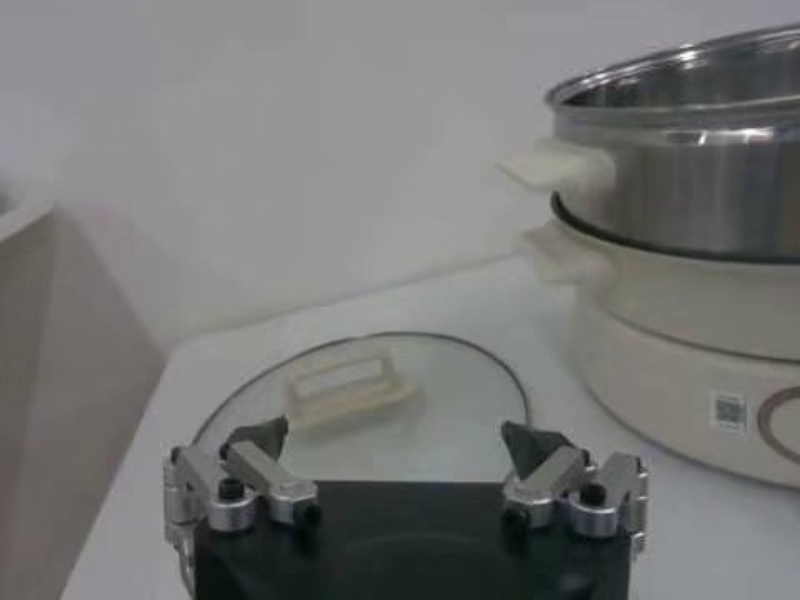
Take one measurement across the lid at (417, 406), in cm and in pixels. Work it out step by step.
Actual span ≈ 27.7 cm
Edge pixels: (224, 403), (528, 408)
Span in pixels = √((528 - 224)² + (408 - 403)²) = 304 px
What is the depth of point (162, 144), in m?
0.60
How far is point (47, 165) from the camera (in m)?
0.60
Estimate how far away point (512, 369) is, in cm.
47.7
